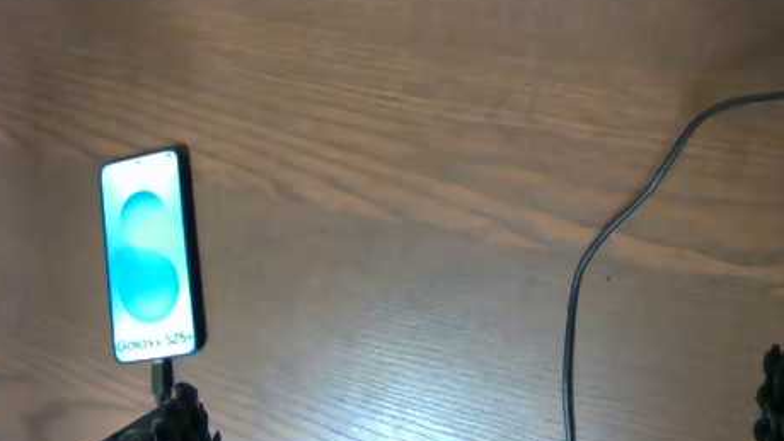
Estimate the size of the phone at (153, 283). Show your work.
Physical size ≈ 15.6 cm
Opposite edges: (141, 154), (161, 357)
Apparent size = √((161 − 141)² + (357 − 154)²) = 204 px
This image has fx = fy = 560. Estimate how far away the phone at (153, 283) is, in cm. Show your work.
Distance = focal length × physical size / apparent size = 560 × 15.6 / 204 = 42.8 cm
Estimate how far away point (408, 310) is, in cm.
38.3
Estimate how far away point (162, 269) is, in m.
0.414
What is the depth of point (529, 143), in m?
0.376
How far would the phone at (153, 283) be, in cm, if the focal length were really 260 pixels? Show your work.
Distance = focal length × physical size / apparent size = 260 × 15.6 / 204 = 19.9 cm
